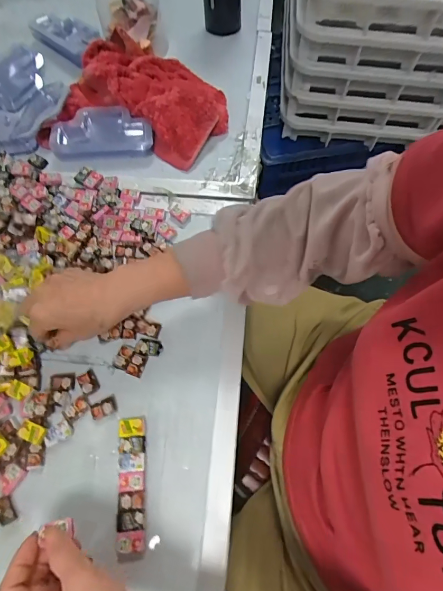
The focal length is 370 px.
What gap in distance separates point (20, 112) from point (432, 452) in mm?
671

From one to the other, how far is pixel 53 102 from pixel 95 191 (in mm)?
188

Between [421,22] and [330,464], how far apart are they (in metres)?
0.676

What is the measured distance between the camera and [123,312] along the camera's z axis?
356 millimetres

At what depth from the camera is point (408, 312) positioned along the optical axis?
0.232m

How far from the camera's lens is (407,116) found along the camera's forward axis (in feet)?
2.400

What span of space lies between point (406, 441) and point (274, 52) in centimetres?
95.3

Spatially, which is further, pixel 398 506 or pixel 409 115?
pixel 409 115

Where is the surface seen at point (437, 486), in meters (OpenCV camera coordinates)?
(0.115, 0.102, 0.194)

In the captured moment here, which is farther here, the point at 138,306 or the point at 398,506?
the point at 138,306

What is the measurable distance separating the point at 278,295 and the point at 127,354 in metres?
0.183

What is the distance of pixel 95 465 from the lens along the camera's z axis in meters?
0.368

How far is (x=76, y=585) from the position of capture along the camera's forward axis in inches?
10.12

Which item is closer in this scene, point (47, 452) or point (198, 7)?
point (47, 452)

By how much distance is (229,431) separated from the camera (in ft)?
1.271

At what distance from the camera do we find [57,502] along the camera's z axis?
358 millimetres

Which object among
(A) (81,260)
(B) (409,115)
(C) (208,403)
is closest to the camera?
(C) (208,403)

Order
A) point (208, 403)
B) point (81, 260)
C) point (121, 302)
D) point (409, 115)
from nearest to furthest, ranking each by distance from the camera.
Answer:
point (121, 302) < point (208, 403) < point (81, 260) < point (409, 115)

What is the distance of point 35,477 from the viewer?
0.367 meters

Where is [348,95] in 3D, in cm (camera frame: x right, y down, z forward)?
(24.4, -38.6, 70.4)

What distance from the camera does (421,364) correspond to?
227 mm

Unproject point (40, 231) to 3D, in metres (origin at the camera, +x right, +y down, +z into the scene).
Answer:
(-0.221, -0.078, 0.447)
